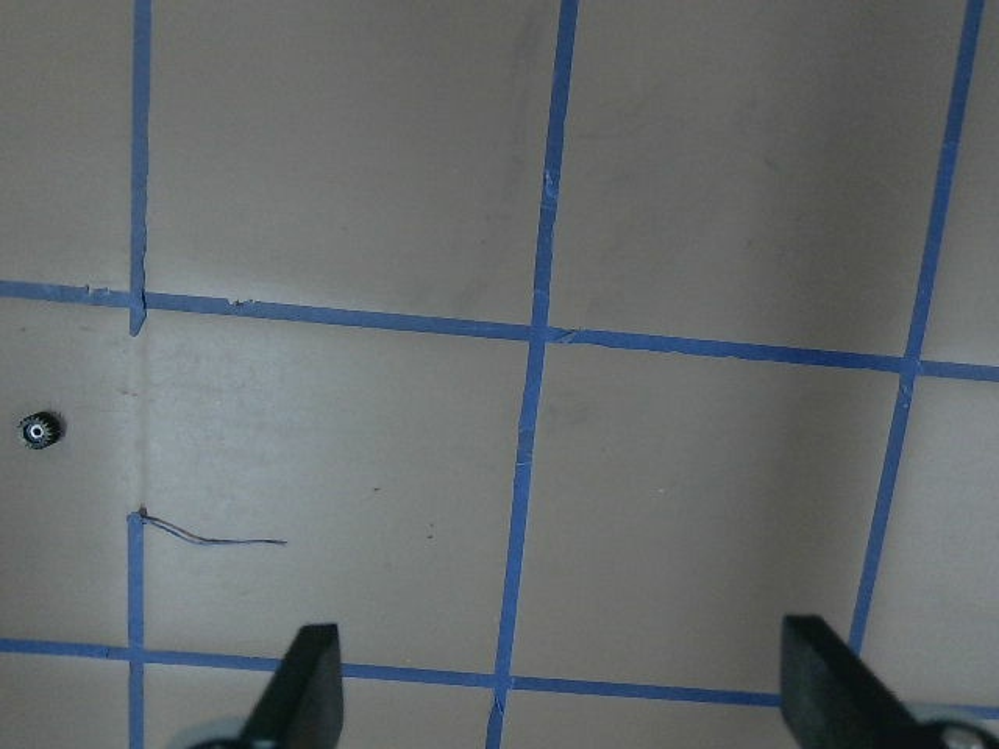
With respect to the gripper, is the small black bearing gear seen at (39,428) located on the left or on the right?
left
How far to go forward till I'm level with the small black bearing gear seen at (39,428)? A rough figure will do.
28 cm
